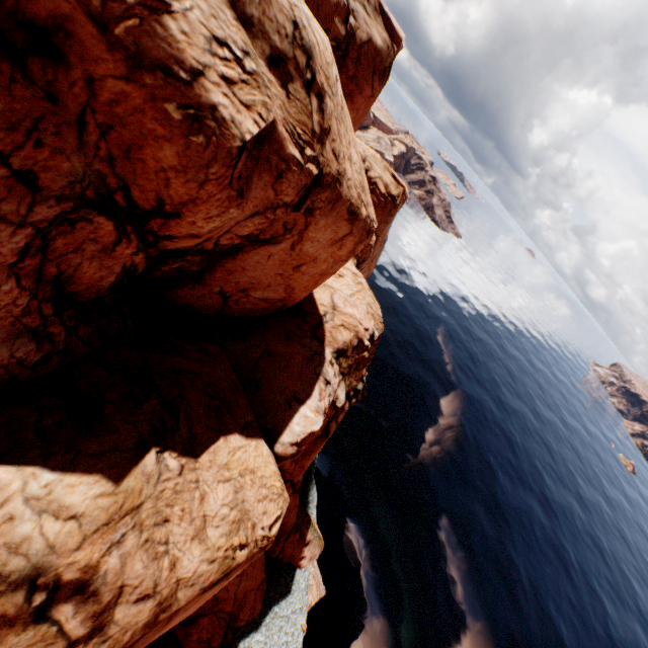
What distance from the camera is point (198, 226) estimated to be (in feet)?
31.0

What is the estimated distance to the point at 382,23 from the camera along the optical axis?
17875 mm

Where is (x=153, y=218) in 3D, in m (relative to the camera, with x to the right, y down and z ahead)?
(-4.76, -2.95, 9.03)

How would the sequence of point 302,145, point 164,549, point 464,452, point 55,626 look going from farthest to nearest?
point 464,452 > point 302,145 > point 164,549 > point 55,626

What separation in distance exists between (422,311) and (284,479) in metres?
58.6

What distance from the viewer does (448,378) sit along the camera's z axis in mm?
63125

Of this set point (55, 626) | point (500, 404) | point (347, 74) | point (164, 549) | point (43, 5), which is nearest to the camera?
point (43, 5)

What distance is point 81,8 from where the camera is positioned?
20.1 feet

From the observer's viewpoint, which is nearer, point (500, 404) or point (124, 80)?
point (124, 80)

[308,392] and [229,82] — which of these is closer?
[229,82]

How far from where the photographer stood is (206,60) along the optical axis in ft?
25.2

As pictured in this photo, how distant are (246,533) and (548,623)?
5526 cm

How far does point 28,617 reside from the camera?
6.89 metres

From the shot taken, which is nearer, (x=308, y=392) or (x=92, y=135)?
(x=92, y=135)

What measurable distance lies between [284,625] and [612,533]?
88912 millimetres

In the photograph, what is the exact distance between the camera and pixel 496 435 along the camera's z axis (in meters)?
63.2

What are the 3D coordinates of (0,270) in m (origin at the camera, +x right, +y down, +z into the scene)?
(-6.94, -1.14, 6.95)

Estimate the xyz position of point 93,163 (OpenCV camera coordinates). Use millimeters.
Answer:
(-5276, -3676, 7422)

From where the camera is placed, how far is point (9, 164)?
21.0ft

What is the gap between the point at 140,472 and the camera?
30.5ft

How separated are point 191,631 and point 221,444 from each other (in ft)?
41.3

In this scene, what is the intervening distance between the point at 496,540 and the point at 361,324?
43644 millimetres

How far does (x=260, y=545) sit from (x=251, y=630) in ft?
46.3
